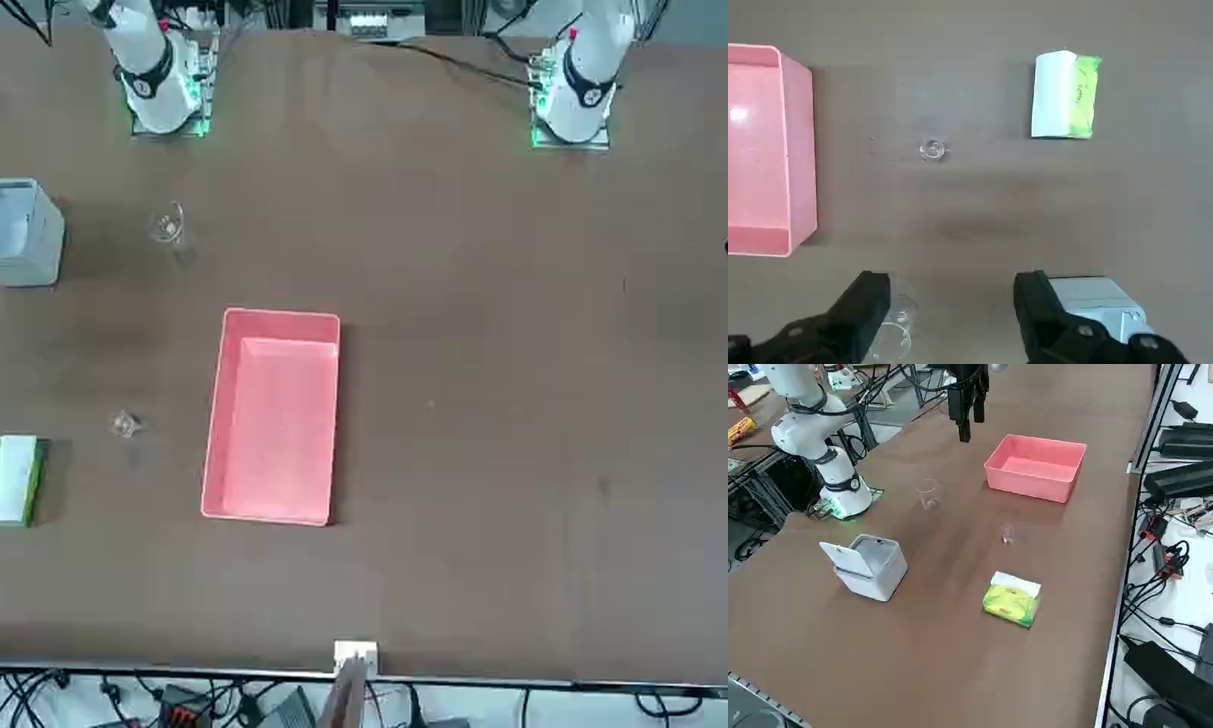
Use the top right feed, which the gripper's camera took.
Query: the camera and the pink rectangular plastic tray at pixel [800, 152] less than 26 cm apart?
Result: no
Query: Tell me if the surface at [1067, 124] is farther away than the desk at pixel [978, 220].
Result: no
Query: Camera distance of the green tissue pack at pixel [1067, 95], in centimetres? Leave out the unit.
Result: 45.6
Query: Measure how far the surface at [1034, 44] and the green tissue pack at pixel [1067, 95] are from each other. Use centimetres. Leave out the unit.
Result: 12.7
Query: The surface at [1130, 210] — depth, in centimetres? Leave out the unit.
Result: 56.5
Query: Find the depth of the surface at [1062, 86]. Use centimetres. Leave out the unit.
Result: 45.6
